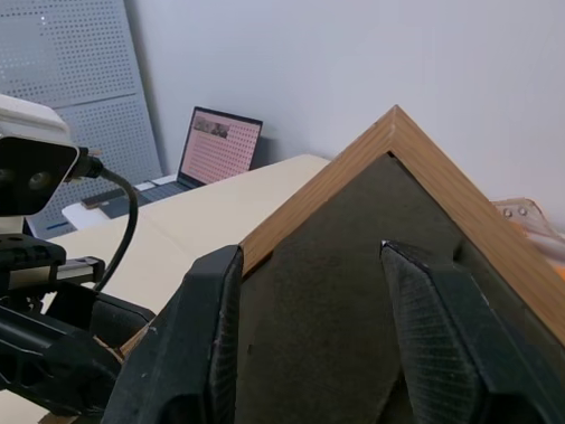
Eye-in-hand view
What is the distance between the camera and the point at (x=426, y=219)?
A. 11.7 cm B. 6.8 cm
A

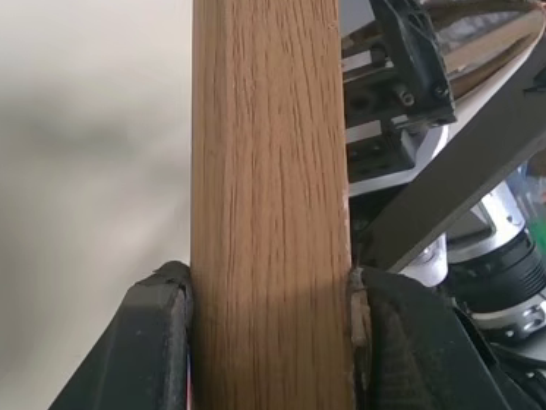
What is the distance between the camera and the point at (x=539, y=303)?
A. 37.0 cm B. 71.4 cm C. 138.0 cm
A

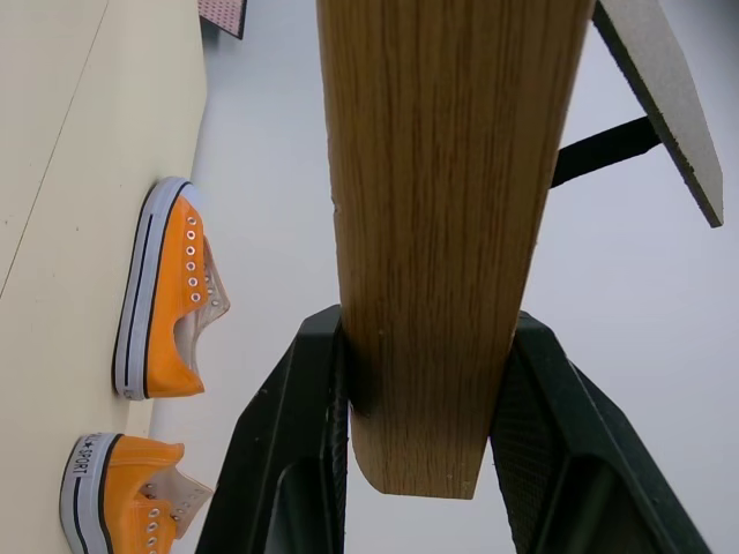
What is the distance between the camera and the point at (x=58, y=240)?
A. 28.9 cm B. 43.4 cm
A

